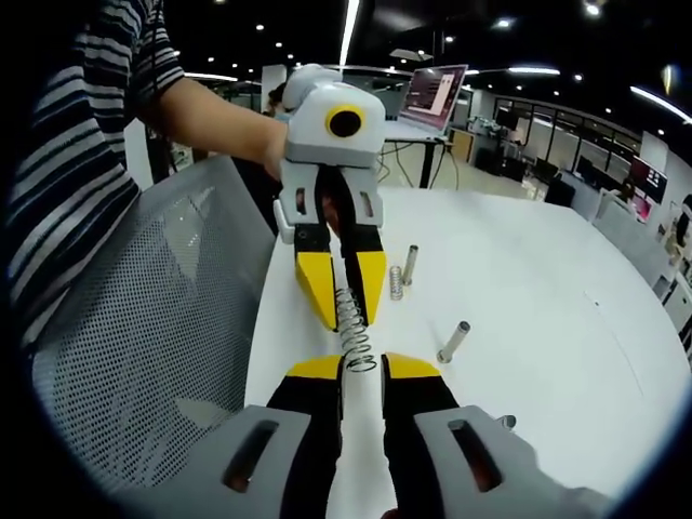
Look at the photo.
Input: Compare the depth of the spring located at (351, 324) and the laptop located at (426, 112). Which is farther?
[a] the spring [b] the laptop
Output: b
Input: Tell me the width of the spring located at (351, 324) in the real world.
Output: 1.5cm.
Input: If you stretched a string from the spring located at (351, 324) straight to the laptop located at (426, 112), how long would it be?
[a] 34.6cm [b] 73.4cm
Output: b
